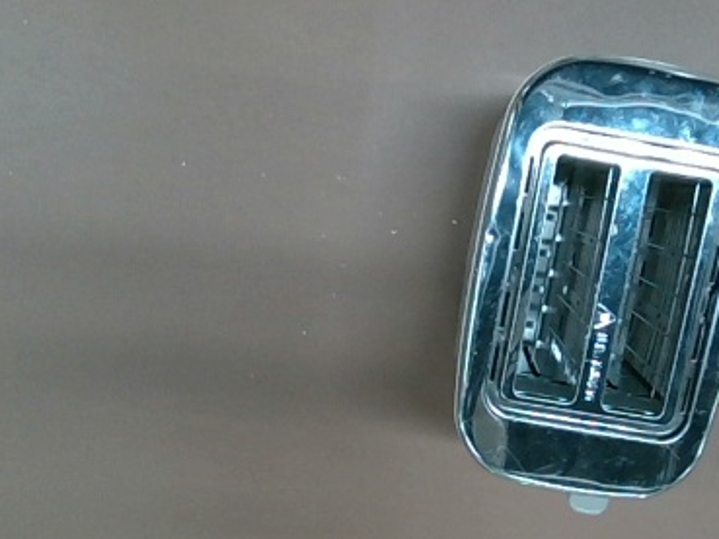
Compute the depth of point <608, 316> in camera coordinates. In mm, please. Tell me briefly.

Estimated at 413 mm.

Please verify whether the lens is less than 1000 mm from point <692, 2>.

Yes

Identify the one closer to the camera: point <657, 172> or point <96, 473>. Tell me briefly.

Point <657, 172>, I think.

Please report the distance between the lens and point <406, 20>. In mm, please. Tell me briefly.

586 mm or so.

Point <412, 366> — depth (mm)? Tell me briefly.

It's roughly 614 mm from the lens.

